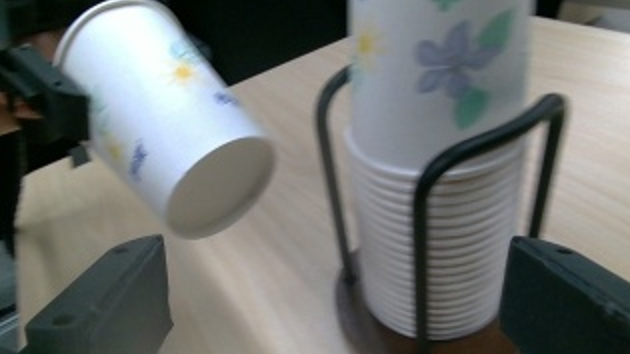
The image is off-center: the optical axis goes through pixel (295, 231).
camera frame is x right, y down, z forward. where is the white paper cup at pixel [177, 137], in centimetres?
(-4.2, -3.4, 15.5)

